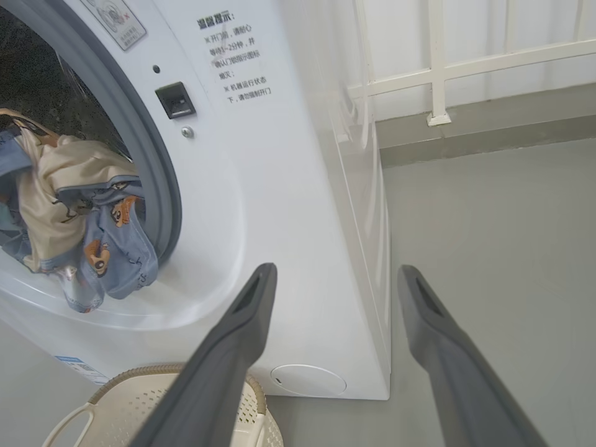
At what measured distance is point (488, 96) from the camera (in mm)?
925

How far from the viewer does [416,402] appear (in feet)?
1.355

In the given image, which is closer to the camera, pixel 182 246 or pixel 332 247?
pixel 332 247

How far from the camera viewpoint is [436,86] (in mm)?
836

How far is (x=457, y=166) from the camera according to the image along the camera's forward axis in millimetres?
833

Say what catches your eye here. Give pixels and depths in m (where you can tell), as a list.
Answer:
- rubber ring [147,155]
- washing machine [277,187]: 0.217 m
- clothes [63,205]: 0.316 m

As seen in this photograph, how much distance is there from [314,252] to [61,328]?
1.434 ft

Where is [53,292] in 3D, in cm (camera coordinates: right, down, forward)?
(-32.9, 9.2, 42.9)

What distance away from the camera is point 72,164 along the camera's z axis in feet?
0.990

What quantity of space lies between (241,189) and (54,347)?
0.516 m

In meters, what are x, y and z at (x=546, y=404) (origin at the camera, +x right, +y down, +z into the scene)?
(0.322, 0.236, 0.356)

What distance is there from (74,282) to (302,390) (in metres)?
0.317

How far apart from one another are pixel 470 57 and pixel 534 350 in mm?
783

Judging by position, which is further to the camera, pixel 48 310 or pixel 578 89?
pixel 578 89

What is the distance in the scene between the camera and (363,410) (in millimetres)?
431

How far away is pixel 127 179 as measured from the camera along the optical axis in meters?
0.308

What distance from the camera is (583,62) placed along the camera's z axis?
2.613 ft

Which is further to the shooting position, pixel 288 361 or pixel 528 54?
pixel 528 54
